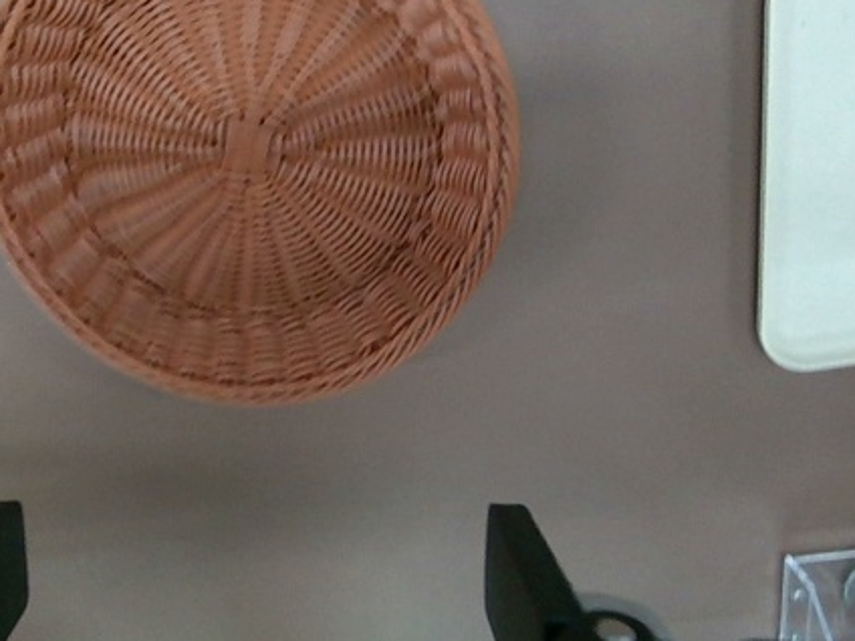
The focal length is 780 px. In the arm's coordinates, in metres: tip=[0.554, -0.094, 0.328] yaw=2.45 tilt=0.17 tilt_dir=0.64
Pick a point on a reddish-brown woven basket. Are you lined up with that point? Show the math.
Reddish-brown woven basket: at (245, 101)
Spot straight below the gripper: (316, 179)
Offset right in the picture ≈ -0.041 m
Offset up in the picture ≈ 0.046 m
Picture right, in the arm's axes = (cos(yaw), sin(yaw)) = (cos(2.45), sin(2.45)) = (-0.770, 0.638)
Picture up, in the arm's axes = (-sin(yaw), cos(yaw)) = (-0.638, -0.770)
Move = offset right × picture right + offset up × picture up = -0.041 × (-0.770, 0.638) + 0.046 × (-0.638, -0.770) = (0.002, -0.062) m
New position = tip + move = (0.554, -0.094) + (0.002, -0.062) = (0.556, -0.156) m
Distance to move = √(0.002² + (-0.062)²) = 0.062 m
Lined up (within 0.02 m)? 0.062 ≥ 0.02, so no
